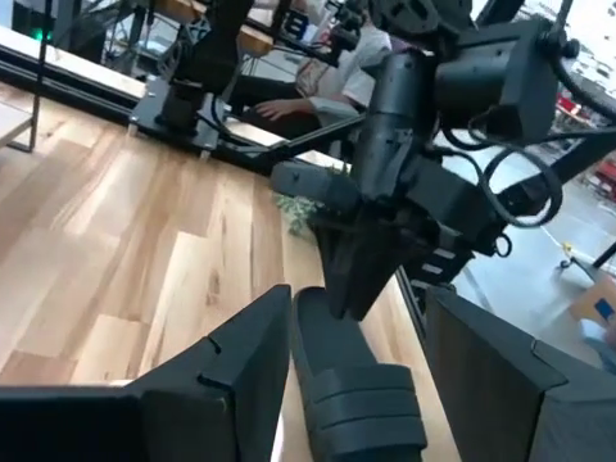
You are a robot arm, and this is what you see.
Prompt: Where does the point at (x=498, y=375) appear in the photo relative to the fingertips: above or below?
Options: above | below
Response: below

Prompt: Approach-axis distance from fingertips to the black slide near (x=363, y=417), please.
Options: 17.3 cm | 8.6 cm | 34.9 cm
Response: 17.3 cm

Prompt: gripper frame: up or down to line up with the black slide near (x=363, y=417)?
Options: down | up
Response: down

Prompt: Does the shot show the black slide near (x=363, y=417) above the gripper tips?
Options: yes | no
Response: no

